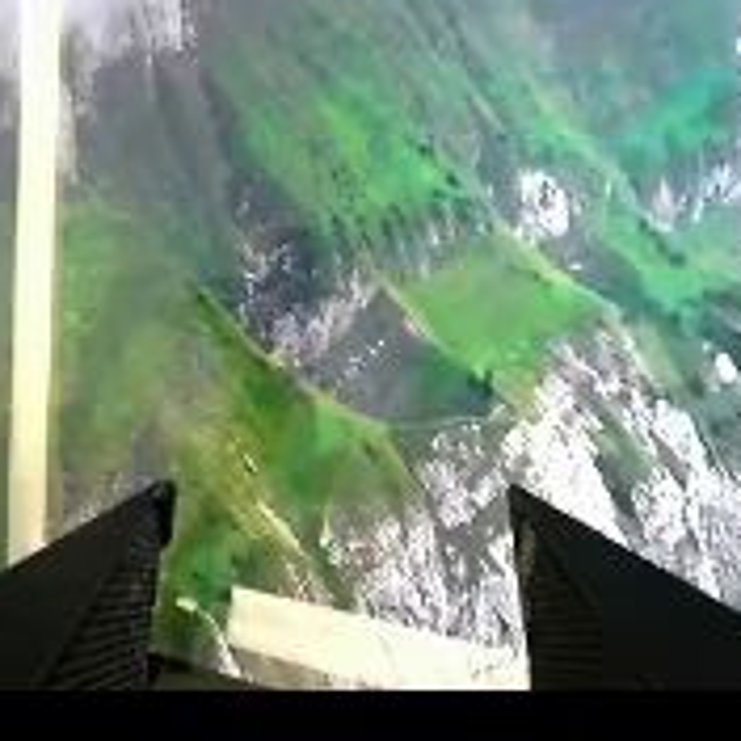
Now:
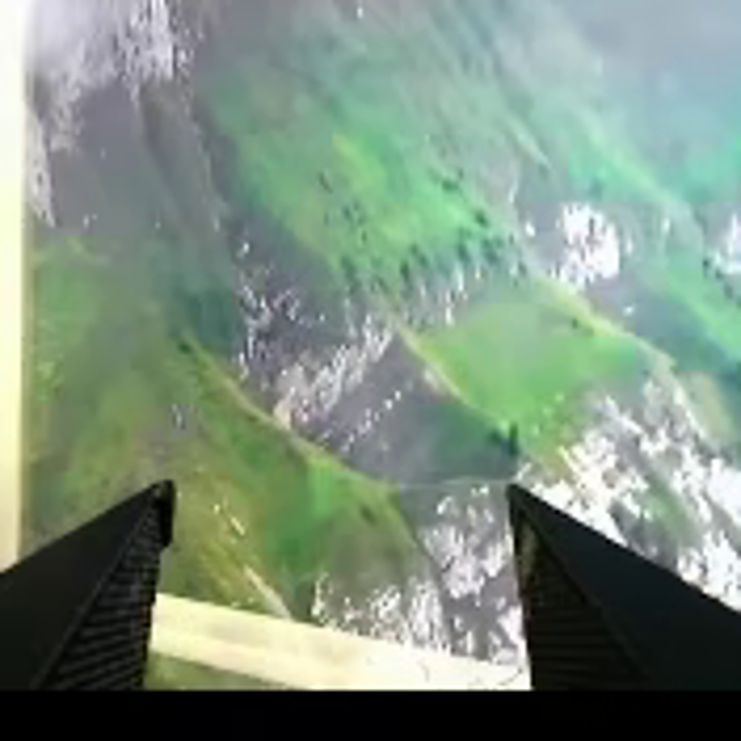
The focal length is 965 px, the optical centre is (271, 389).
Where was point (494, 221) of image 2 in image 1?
[463, 182]
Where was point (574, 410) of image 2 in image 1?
[535, 355]
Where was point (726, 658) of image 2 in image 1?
on the gripper
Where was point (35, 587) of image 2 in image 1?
on the gripper
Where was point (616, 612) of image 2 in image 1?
on the gripper
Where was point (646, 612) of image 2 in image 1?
on the gripper
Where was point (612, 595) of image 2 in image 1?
on the gripper
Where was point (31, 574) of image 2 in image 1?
on the gripper
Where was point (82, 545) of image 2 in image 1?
on the gripper
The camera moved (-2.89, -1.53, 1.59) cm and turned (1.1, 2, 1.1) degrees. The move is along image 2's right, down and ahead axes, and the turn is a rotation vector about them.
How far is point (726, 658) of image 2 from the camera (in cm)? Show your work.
In image 1: it moves with the camera, so can't triangulate
Estimated depth ≈ 11.0 cm
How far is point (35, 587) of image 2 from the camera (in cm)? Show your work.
In image 1: it moves with the camera, so can't triangulate
Estimated depth ≈ 12.7 cm
